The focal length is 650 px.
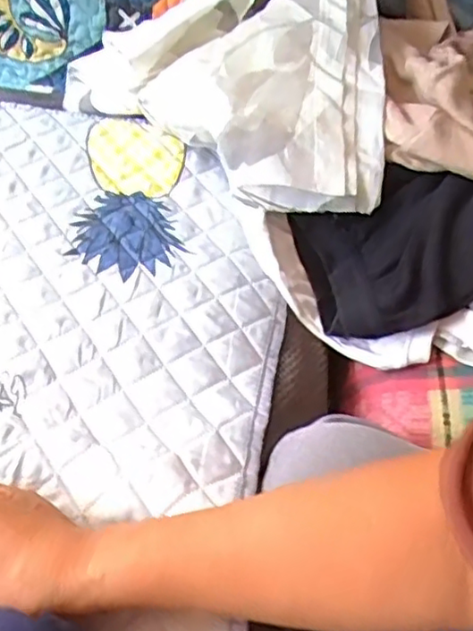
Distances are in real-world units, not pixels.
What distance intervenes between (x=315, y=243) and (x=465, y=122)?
169 millimetres

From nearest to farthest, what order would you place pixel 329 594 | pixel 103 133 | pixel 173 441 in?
pixel 329 594 < pixel 173 441 < pixel 103 133

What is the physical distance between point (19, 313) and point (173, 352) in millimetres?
137

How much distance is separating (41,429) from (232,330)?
0.170m

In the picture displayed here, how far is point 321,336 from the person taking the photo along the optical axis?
1.923ft

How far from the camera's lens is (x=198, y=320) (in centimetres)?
55.2

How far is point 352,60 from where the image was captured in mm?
624

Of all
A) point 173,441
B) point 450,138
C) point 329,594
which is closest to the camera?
point 329,594

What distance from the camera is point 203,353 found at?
0.533 m

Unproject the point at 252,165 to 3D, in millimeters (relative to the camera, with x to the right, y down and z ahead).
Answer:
(15, -137, 589)

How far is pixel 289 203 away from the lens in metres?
0.590

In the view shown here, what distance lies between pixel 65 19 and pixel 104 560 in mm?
645

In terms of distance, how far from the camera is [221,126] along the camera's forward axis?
59.3cm

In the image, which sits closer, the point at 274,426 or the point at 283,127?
the point at 274,426

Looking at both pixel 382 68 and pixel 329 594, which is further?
pixel 382 68

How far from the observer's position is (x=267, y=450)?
48.4 centimetres

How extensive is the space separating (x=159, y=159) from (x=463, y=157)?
11.95 inches

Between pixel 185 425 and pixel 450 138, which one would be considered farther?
pixel 450 138

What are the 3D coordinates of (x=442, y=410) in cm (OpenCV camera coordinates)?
(17.0, 7.8, 53.9)

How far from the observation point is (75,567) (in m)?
0.363

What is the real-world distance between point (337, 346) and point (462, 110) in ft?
0.777

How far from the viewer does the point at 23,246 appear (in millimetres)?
608

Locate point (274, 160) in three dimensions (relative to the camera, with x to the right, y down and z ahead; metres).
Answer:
(0.034, -0.137, 0.573)
